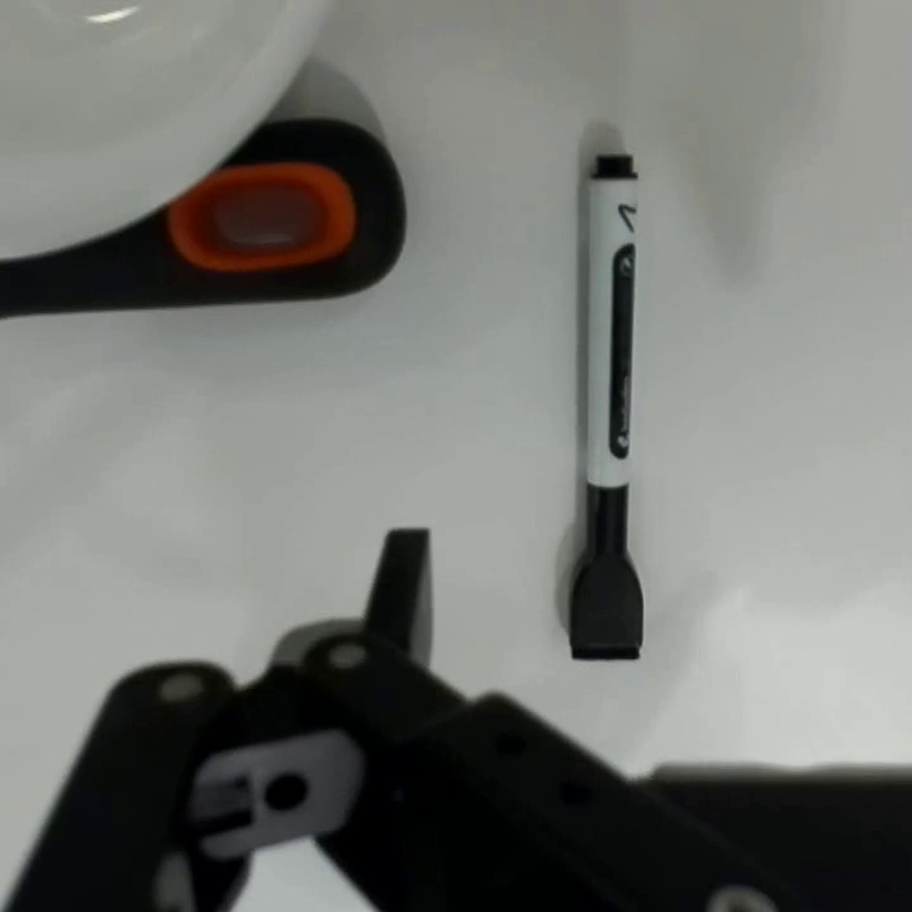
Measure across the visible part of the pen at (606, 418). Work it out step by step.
Real span: about 12.1 cm
Opposite edges: (606, 156), (606, 658)
Apparent span = 658 - 156 = 502 px
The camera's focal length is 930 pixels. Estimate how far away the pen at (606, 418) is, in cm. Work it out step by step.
Distance from the camera = focal length * real span / apparent span = 930 * 12.1 / 502 = 22.4 cm
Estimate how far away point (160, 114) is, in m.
0.174
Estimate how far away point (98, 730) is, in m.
0.100
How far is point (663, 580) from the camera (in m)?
0.237
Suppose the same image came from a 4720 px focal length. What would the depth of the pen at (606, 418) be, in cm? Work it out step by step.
Distance from the camera = focal length * real span / apparent span = 4720 * 12.1 / 502 = 113.8 cm
